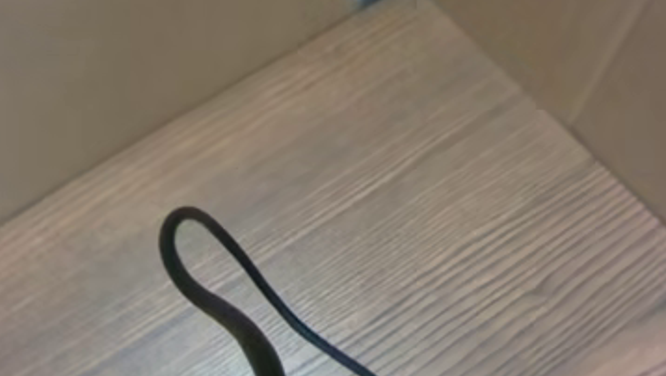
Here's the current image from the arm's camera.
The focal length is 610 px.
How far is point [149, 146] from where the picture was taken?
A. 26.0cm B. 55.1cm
B
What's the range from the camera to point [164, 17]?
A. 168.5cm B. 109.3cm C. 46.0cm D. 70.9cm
C
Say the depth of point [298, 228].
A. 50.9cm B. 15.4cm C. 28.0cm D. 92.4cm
A
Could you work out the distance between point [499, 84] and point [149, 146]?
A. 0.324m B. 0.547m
A
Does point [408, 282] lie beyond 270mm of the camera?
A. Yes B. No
A
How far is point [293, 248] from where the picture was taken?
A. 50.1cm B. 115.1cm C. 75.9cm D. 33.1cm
A
